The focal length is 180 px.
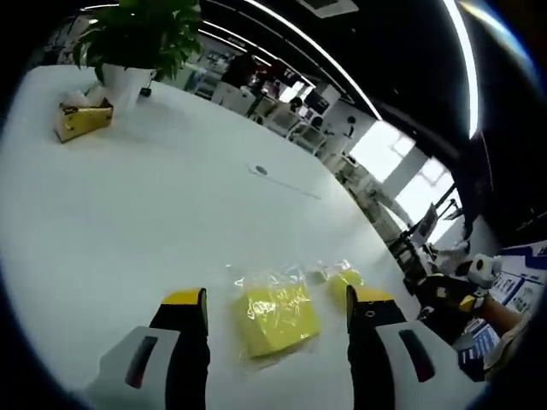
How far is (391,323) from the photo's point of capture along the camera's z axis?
5.6 cm

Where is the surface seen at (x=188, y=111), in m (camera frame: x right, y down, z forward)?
(-0.317, -0.335, 0.530)

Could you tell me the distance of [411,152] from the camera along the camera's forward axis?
13.088 ft

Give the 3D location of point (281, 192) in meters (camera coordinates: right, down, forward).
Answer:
(0.012, -0.033, 0.486)

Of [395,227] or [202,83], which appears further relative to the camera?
[202,83]

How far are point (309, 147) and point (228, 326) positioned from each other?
3.400 metres

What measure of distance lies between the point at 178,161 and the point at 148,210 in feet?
0.476

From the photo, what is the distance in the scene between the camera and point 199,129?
473 millimetres

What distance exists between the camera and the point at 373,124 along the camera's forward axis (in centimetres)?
496.4

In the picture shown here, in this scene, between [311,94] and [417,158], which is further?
[417,158]

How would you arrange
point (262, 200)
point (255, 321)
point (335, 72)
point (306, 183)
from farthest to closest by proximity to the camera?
point (335, 72) > point (306, 183) > point (262, 200) > point (255, 321)

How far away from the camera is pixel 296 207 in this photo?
471 mm

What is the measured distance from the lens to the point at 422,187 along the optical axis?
3668 mm

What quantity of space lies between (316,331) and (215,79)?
10.361 feet

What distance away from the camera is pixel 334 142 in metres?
3.383

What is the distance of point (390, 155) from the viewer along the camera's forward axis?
176.40 inches

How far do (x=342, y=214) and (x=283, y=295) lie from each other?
547mm
